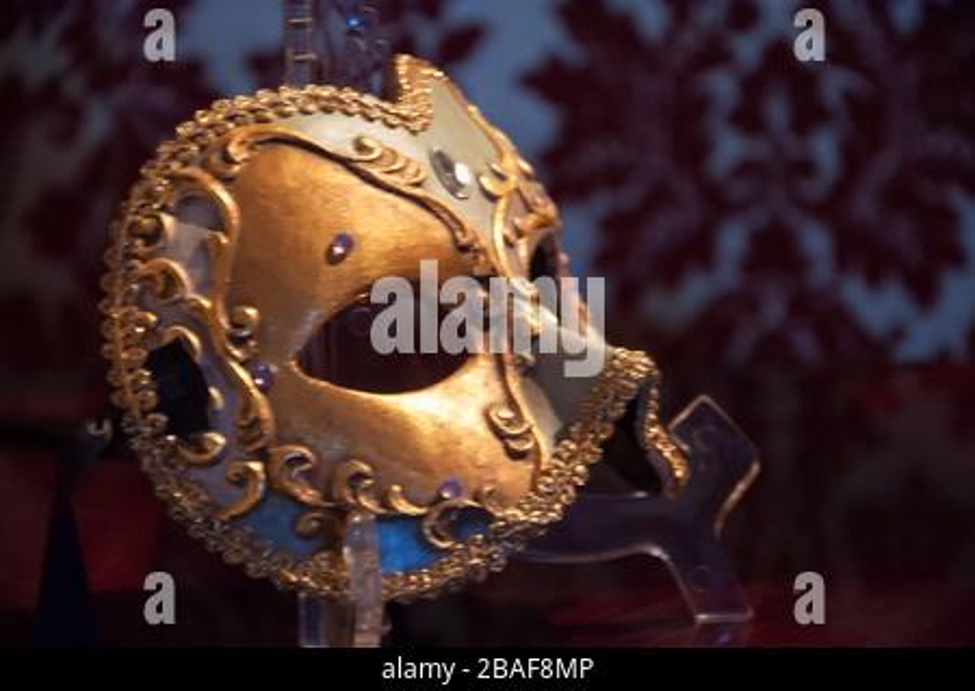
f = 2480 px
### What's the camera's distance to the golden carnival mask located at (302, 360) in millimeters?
632mm.

